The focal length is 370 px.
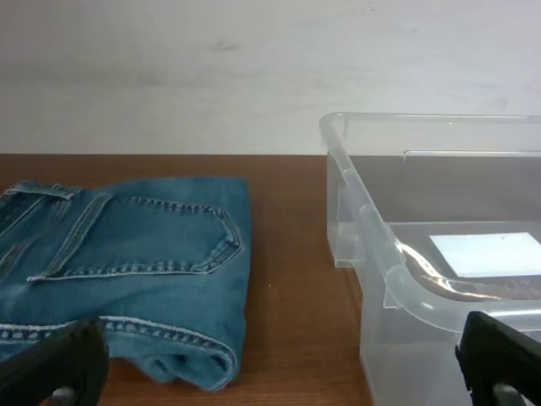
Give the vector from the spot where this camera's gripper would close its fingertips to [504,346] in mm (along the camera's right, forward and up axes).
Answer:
(46, -20, 3)

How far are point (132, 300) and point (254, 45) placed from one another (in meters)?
0.421

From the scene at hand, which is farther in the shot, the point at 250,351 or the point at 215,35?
the point at 215,35

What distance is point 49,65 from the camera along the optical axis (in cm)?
55.6

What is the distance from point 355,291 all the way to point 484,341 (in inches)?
10.71

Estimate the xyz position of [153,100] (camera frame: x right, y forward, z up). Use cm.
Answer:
(-18.3, 58.3, 16.0)

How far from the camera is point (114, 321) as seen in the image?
0.822ft

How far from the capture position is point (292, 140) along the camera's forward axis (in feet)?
2.035

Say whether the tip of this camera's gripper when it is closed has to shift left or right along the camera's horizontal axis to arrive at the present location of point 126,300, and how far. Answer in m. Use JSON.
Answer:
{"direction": "left", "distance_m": 0.104}

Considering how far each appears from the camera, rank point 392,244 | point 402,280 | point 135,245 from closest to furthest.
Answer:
point 402,280
point 392,244
point 135,245

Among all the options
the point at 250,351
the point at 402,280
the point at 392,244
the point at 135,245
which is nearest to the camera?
the point at 402,280

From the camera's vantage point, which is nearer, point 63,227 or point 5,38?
point 63,227

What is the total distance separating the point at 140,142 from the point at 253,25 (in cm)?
26.1

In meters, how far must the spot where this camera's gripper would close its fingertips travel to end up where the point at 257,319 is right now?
0.232

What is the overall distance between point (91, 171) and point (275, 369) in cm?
43.5

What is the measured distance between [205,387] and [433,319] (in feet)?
0.541

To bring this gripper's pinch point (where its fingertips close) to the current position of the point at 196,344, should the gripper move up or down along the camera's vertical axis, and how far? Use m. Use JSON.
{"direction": "down", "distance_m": 0.058}

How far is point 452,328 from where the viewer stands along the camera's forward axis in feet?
0.469

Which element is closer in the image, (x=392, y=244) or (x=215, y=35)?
(x=392, y=244)

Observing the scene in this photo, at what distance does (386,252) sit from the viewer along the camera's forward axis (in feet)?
0.597

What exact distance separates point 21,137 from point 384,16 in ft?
1.971

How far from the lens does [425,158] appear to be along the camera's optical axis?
40.0cm

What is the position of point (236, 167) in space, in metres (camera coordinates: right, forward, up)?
(-0.054, 0.585, 0.056)

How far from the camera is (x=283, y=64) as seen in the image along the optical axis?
559 mm

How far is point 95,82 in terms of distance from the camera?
568 mm

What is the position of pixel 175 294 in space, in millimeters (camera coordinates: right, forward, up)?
(-69, 269, -67)

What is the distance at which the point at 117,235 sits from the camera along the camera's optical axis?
332mm
